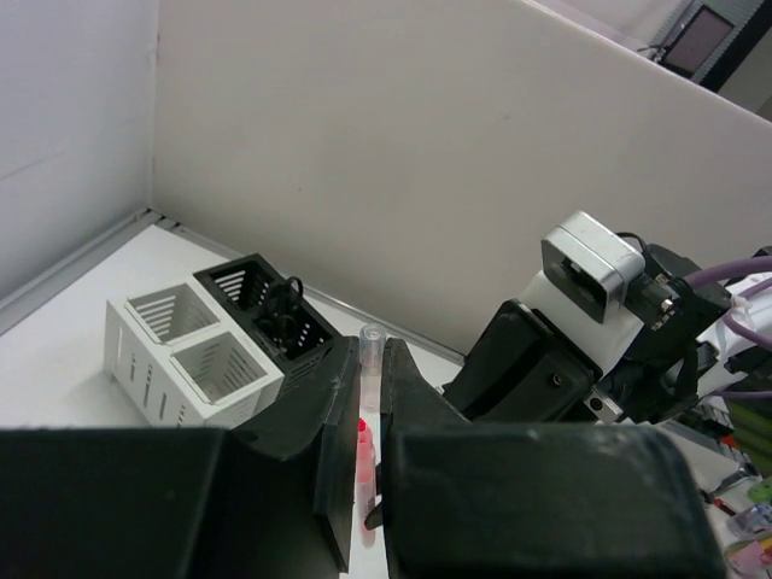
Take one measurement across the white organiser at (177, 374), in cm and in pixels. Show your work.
Physical size ≈ 14.9 cm
Opposite edges: (134, 402), (229, 316)
Size in the image = √((229 - 134)² + (402 - 316)²) = 128 px
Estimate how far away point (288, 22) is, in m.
0.67
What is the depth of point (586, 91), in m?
0.64
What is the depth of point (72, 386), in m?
0.56
